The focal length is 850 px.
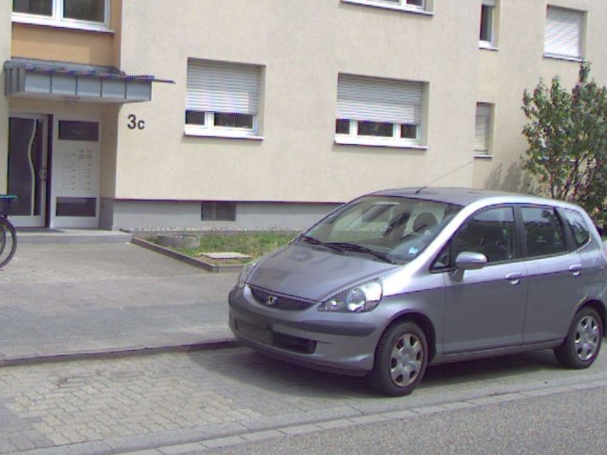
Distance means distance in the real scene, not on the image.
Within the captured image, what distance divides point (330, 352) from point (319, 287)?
0.49m

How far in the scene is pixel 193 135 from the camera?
51.6ft

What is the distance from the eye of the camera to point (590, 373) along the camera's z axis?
798 cm

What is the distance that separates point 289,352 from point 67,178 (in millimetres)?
9481

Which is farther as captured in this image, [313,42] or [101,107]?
[313,42]

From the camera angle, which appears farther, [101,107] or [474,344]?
[101,107]

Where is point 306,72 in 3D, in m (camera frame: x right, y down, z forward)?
(0.03, -2.96, 17.22)

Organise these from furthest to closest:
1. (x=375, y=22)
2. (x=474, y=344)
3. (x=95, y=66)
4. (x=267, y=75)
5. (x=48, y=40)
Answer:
(x=375, y=22) > (x=267, y=75) > (x=48, y=40) > (x=95, y=66) > (x=474, y=344)

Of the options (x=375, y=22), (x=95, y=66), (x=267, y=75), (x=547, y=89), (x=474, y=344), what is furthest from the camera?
(x=547, y=89)

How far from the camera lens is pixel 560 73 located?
1016 inches

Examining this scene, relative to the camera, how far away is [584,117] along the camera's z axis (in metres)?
22.8

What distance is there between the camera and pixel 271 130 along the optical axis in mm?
16820

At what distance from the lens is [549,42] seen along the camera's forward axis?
25.6m

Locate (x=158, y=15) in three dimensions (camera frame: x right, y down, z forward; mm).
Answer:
(-2582, -3655, 15042)

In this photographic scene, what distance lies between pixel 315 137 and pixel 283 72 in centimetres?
148

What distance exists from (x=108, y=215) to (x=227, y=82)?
3.48m

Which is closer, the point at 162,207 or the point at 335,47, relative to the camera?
the point at 162,207

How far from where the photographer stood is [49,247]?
1257cm

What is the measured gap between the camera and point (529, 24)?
2487cm

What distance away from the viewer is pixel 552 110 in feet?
74.3

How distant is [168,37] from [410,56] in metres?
5.83

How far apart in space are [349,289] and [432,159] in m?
13.1

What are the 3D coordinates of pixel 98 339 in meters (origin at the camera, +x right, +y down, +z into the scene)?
(-1.76, 0.94, 7.22)
